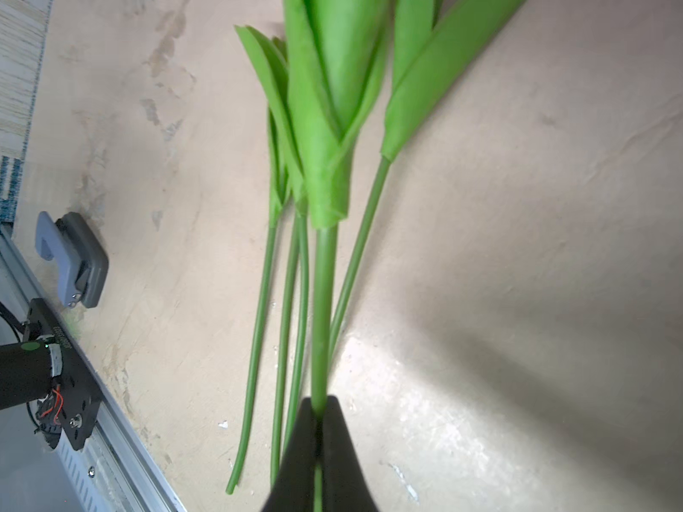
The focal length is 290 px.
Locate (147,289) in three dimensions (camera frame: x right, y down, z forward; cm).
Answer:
(-17.7, 2.8, 24.8)

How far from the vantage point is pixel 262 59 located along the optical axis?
0.148 meters

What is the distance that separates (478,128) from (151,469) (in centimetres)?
34.1

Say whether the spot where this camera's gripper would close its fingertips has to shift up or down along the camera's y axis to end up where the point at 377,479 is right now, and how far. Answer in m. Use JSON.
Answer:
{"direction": "down", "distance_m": 0.058}

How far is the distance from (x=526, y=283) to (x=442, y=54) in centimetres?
9.5

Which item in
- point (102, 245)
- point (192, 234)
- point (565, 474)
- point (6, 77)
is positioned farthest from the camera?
point (6, 77)

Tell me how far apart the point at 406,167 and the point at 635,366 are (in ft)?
0.371

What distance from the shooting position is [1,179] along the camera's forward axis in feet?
1.428

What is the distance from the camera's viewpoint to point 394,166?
5.95 inches

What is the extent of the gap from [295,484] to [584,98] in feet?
0.519

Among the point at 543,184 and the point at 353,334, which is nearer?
the point at 543,184

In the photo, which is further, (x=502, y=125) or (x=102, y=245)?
(x=102, y=245)

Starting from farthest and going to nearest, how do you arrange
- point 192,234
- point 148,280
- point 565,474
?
point 148,280
point 192,234
point 565,474

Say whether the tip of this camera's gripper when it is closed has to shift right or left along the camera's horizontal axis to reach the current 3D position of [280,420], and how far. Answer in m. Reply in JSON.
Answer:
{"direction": "left", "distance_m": 0.032}

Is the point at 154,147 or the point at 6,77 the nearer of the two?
the point at 154,147

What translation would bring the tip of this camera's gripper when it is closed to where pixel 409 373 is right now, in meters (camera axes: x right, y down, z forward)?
(0.040, 0.005, 0.051)

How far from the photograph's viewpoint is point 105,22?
297mm

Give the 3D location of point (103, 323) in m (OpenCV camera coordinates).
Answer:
(-0.249, 0.066, 0.282)

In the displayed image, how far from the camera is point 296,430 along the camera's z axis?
0.078 meters

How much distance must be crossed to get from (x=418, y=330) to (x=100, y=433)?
353 millimetres

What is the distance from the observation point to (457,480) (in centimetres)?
13.6

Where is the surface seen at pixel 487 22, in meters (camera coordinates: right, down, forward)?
(0.061, -0.092, 0.125)

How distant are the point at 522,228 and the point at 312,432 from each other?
0.368ft

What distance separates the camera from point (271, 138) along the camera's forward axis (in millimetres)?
164

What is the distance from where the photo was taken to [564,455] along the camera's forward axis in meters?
0.121

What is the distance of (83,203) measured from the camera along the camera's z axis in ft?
1.019

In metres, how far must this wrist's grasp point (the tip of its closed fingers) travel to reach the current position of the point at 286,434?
0.096
